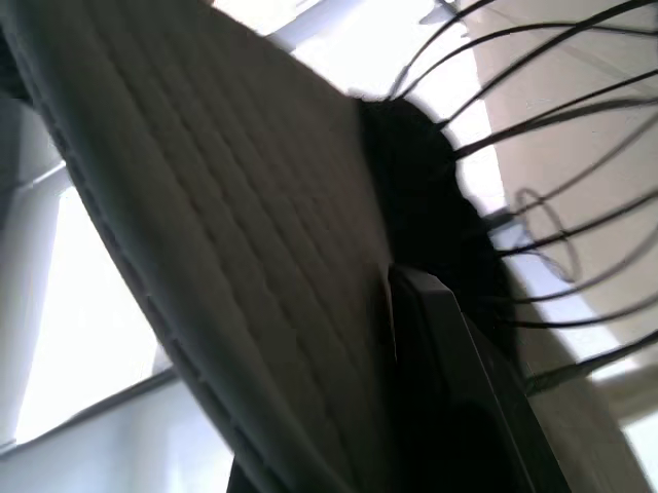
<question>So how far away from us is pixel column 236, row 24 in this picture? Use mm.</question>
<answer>About 101 millimeters from the camera.</answer>
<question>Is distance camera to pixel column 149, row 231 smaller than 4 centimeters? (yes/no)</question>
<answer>No.</answer>
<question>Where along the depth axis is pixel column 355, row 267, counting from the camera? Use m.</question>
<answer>I'd say 0.084 meters.</answer>
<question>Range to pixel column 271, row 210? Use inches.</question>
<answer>2.7 inches, roughly.</answer>
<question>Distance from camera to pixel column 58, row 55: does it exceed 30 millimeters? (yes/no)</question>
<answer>Yes.</answer>
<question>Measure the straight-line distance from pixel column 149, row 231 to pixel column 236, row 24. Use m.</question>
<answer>0.071 meters or so.</answer>
